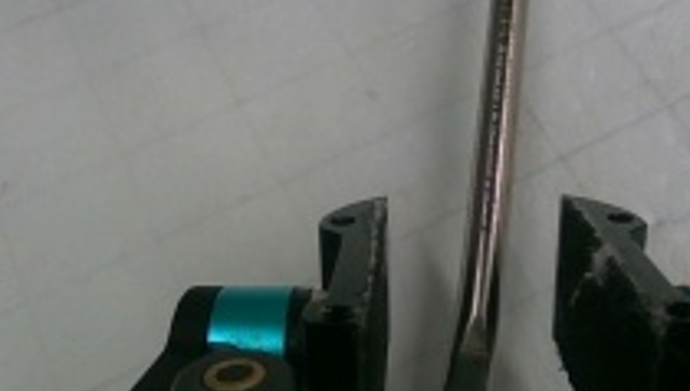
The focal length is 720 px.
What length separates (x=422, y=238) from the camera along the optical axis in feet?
0.413

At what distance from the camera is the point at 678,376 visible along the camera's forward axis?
0.210ft

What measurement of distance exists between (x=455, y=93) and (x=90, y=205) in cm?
7.1

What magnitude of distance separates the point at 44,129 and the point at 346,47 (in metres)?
0.061

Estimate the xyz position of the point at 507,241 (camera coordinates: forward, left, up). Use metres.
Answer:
(0.124, -0.029, -0.008)

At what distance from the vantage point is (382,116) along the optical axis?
0.452ft

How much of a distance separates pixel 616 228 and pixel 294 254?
62mm

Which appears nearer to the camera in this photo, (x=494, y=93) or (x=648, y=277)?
(x=648, y=277)

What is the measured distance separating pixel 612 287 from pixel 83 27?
0.401 ft

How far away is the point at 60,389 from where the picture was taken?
12.1cm

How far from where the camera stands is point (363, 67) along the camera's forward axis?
0.143 m

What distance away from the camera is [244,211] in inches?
5.18

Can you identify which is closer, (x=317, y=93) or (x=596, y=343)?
(x=596, y=343)

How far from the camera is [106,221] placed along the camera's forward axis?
13.4 cm

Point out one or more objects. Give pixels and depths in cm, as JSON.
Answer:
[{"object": "ladle-like utensil", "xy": [501, 106], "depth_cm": 13.4}]

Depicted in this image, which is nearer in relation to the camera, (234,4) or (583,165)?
(583,165)

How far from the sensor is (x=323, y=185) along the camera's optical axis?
0.435 feet

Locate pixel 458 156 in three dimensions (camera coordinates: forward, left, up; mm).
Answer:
(132, -21, 7)
